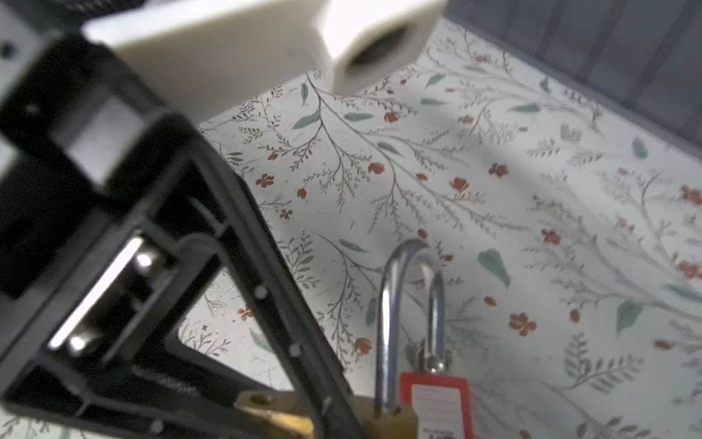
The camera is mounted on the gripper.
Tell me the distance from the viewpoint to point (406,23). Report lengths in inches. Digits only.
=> 3.9
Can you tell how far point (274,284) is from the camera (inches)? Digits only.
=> 3.2
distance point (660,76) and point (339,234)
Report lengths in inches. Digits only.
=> 14.0
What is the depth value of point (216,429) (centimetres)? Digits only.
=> 8.1
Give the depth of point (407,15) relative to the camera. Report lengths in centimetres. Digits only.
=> 9.7
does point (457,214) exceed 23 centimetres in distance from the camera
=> yes
